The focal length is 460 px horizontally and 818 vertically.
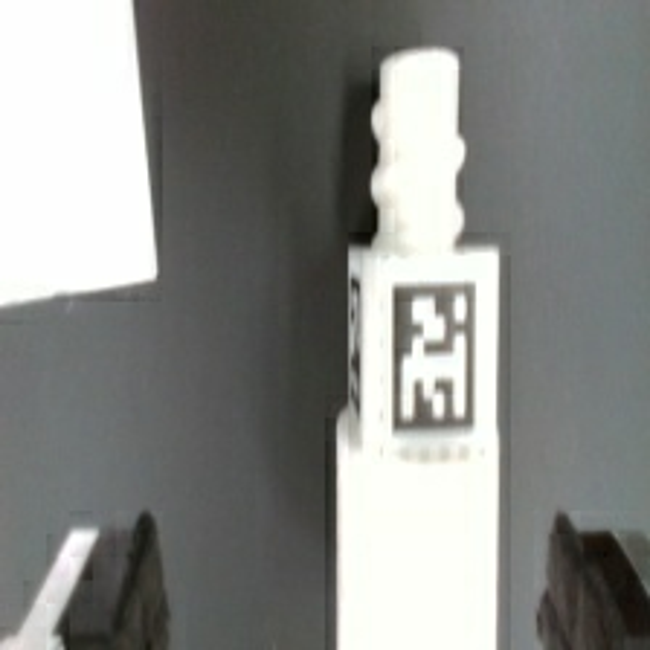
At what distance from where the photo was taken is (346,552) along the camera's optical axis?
0.121 metres

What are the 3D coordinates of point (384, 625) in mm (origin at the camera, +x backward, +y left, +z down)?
(-111, -13, 42)

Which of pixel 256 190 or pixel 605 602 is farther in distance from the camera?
pixel 256 190

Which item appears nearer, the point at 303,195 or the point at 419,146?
the point at 419,146

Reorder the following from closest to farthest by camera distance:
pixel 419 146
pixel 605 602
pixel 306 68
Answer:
pixel 605 602 < pixel 419 146 < pixel 306 68

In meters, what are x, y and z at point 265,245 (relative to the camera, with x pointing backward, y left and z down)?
(-0.138, 0.019, -0.013)

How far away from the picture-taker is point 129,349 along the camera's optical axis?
140 mm

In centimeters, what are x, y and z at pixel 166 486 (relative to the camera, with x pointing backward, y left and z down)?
(-14.7, 5.2, 3.0)

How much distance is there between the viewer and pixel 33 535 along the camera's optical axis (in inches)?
5.73

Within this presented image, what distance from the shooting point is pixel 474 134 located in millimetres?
139

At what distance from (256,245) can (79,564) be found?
7.5cm

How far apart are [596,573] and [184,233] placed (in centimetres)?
11.2

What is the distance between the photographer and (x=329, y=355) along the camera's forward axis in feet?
0.477

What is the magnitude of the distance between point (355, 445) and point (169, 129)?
7.3 centimetres

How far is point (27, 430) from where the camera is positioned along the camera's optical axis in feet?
0.461

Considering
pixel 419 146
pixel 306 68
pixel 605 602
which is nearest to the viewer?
pixel 605 602

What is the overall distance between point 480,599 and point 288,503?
0.211 feet

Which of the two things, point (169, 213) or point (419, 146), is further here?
point (169, 213)

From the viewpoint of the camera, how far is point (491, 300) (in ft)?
0.344

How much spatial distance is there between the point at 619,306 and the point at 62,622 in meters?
0.161

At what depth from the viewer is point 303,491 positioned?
0.152 metres

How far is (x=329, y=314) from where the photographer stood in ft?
0.470

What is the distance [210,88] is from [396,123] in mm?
55
